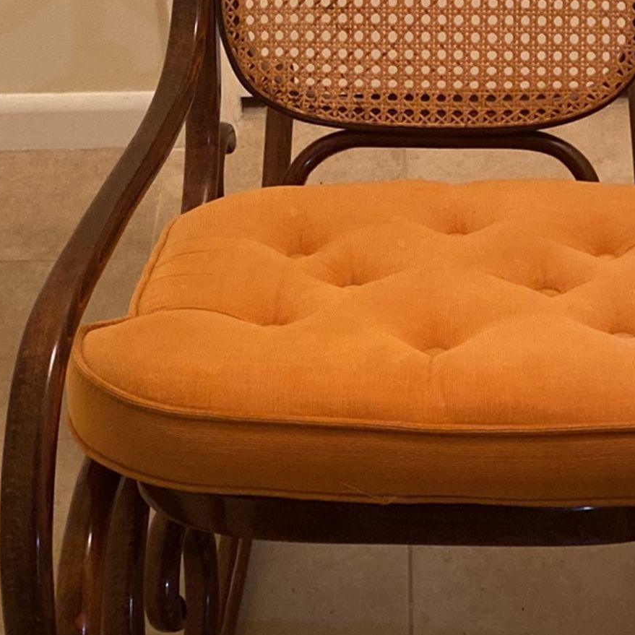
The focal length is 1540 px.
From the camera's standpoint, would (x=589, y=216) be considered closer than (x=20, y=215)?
Yes

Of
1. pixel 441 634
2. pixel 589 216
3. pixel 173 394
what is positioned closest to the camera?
pixel 173 394

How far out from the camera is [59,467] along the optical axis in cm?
170

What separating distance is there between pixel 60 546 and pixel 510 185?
1.96 ft

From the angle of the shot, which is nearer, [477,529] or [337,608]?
[477,529]

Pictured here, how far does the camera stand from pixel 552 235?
1261mm

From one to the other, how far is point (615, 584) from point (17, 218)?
95 cm

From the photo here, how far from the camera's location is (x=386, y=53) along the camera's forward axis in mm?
1452

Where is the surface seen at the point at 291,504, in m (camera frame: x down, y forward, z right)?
(0.13, 1.09, -0.02)

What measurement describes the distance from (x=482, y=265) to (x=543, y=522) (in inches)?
9.1

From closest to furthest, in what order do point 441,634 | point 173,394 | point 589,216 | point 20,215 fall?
point 173,394
point 589,216
point 441,634
point 20,215

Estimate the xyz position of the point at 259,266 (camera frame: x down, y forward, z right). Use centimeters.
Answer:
(-4, 122, -5)

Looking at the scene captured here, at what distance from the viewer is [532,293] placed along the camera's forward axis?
1.18 meters

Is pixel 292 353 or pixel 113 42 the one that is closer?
pixel 292 353

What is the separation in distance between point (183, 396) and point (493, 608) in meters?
0.60

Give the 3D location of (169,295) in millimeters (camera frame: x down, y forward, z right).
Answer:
(-17, 1185, -114)

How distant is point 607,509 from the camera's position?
42.3 inches

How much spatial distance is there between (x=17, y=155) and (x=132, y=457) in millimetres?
1176

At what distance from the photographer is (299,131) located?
2.18m

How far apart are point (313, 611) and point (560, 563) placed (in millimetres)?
257

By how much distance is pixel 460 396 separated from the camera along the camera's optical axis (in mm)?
1037

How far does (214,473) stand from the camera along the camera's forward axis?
1062mm

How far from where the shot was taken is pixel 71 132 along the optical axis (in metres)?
2.16
